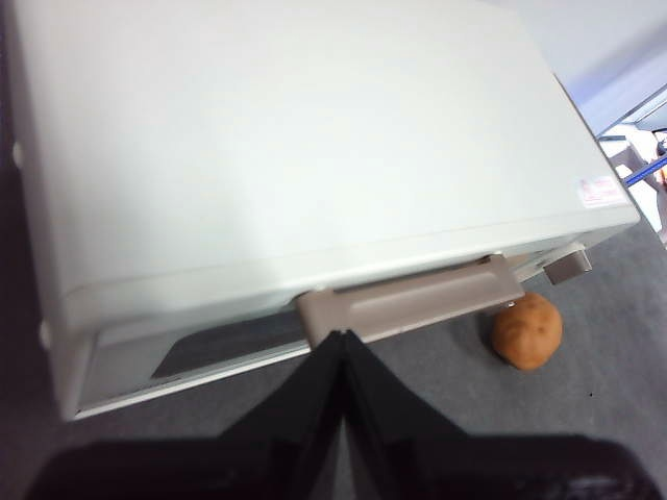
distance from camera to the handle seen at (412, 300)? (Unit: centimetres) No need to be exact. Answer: 22
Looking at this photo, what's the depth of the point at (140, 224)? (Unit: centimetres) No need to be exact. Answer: 16
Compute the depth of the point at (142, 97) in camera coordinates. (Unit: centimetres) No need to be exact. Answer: 18
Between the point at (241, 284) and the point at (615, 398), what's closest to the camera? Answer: point at (241, 284)
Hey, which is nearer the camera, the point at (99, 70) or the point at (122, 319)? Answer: point at (122, 319)
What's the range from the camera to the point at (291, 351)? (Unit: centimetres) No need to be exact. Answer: 35
